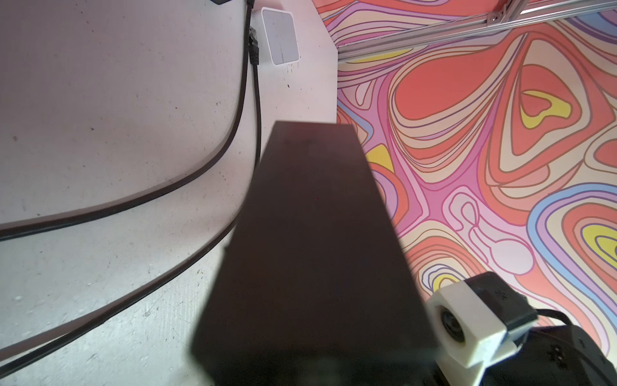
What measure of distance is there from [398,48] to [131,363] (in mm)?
860

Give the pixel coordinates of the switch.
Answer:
(310, 254)

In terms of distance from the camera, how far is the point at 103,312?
0.167 m

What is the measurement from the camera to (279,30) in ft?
1.110

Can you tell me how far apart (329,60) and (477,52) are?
0.415 metres

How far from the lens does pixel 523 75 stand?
0.564m

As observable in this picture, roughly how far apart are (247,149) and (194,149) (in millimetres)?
87

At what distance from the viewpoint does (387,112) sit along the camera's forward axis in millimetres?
699

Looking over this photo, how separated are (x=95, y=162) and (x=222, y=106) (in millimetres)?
142

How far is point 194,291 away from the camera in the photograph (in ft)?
0.784

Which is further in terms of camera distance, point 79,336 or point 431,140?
point 431,140

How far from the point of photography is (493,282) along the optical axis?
13.6 cm

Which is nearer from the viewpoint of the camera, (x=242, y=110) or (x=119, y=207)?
(x=119, y=207)

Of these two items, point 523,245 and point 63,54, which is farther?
point 523,245

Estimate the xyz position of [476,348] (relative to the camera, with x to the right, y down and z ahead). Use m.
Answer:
(0.090, 0.081, 0.117)

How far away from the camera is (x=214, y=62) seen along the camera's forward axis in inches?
9.95

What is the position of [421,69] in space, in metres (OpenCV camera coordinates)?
(0.339, -0.343, 0.659)

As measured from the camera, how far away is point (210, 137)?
25.2 centimetres
